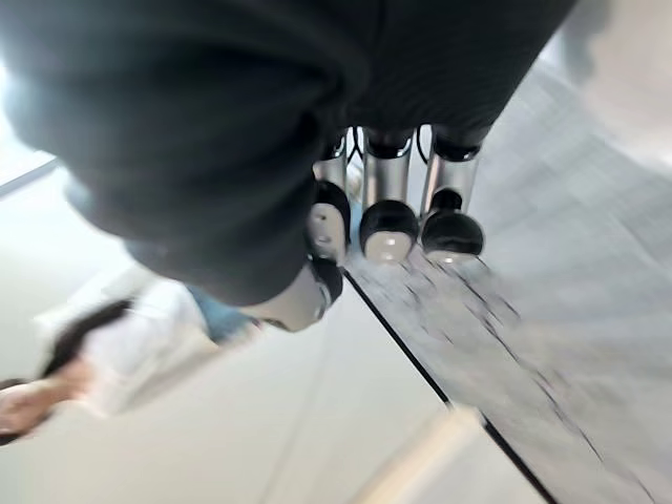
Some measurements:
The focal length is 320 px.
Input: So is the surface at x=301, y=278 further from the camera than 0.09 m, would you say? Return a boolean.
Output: True
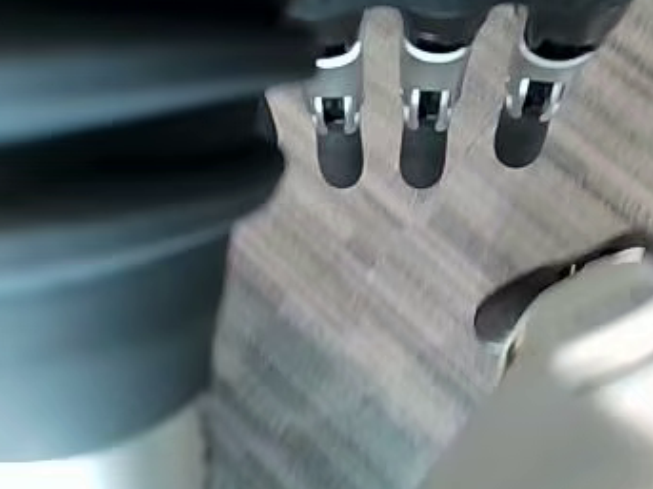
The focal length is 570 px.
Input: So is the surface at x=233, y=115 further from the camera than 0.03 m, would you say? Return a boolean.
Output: True
